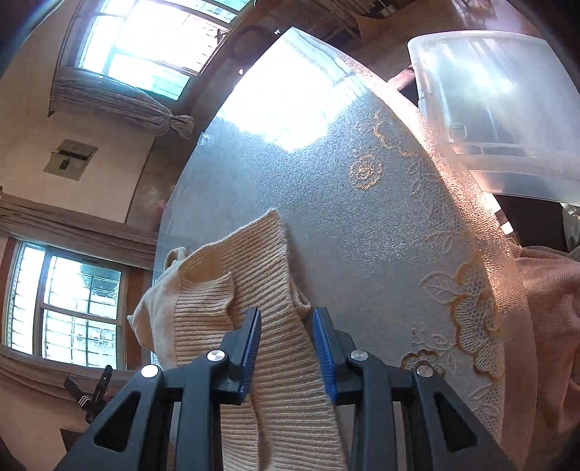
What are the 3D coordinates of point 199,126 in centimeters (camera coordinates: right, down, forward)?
(-102.5, -149.6, 222.9)

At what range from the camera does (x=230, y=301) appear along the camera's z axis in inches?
7.40

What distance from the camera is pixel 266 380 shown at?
0.154 metres

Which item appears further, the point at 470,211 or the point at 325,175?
the point at 325,175

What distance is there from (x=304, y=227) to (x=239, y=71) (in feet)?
8.007

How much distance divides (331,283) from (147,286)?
210.2 cm

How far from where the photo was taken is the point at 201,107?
6.640 ft

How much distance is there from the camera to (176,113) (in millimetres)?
2029

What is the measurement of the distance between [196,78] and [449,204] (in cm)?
266.6

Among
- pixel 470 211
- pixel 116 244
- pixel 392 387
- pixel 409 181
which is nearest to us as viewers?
pixel 392 387

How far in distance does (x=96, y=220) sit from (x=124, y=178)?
776 millimetres

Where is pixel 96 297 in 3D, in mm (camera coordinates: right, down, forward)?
(-1760, 425, 1505)

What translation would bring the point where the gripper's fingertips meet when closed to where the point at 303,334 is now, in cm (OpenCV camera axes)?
(1.1, 2.0, 1.6)

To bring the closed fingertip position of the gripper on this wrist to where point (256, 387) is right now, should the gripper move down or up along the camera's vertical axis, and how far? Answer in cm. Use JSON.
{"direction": "down", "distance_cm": 7.5}

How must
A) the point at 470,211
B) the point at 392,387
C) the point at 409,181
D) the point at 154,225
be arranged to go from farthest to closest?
the point at 154,225
the point at 409,181
the point at 470,211
the point at 392,387

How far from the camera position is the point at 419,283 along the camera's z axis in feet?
0.350

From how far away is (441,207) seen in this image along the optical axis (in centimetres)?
10.2

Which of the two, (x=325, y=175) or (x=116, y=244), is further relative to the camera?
(x=116, y=244)

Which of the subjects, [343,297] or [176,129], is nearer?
[343,297]

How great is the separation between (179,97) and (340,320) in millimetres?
2783

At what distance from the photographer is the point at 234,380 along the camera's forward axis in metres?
0.064

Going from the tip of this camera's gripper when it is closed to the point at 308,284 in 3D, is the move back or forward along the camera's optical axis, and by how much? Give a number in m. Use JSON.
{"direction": "forward", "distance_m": 0.040}

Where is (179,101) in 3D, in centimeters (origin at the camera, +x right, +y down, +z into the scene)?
(-120.6, -171.5, 191.6)

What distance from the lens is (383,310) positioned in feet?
0.393

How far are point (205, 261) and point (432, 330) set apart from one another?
0.670ft

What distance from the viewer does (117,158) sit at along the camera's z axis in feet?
6.235

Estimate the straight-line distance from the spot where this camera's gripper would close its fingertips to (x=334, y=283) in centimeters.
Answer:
4.2
